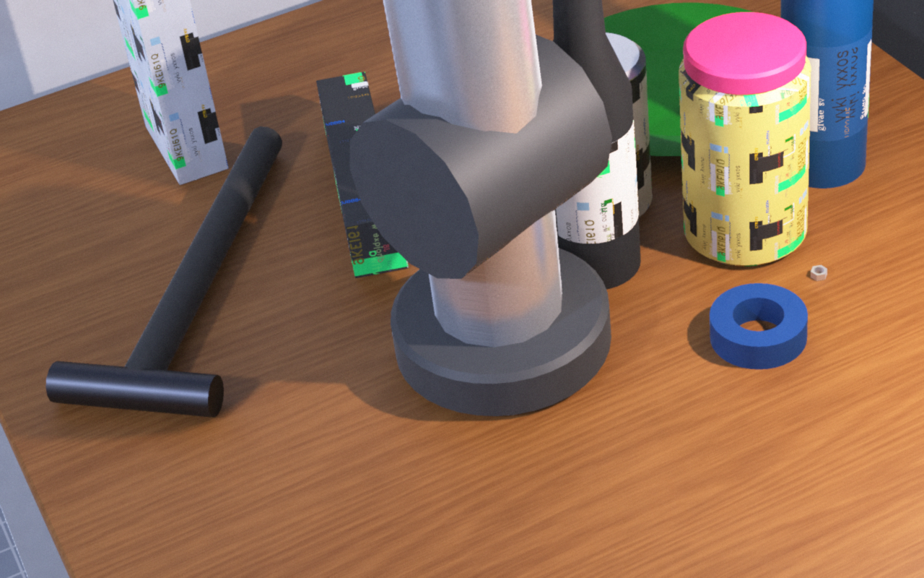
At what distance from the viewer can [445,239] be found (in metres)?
1.04

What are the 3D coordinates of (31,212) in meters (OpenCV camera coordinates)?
(-0.316, -0.057, 1.337)

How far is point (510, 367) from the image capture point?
3.610 feet

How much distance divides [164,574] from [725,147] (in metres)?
0.43

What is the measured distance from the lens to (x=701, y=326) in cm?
116.3

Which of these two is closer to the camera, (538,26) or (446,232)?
(446,232)

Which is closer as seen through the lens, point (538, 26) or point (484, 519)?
point (484, 519)

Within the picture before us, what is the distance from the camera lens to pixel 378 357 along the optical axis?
1173 mm

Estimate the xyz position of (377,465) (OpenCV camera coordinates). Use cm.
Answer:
(-5.1, 10.7, 109.7)

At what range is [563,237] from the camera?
3.880 ft

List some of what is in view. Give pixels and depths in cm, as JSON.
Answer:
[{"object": "nut", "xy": [818, 272], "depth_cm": 119.2}]

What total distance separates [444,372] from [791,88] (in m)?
0.28

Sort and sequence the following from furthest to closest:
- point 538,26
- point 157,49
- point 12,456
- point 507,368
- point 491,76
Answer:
point 12,456
point 538,26
point 157,49
point 507,368
point 491,76

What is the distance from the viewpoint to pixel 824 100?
3.983ft

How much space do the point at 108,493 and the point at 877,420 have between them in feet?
1.52

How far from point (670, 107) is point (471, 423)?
35.0cm

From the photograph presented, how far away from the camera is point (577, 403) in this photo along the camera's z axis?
44.13 inches

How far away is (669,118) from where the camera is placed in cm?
133.6
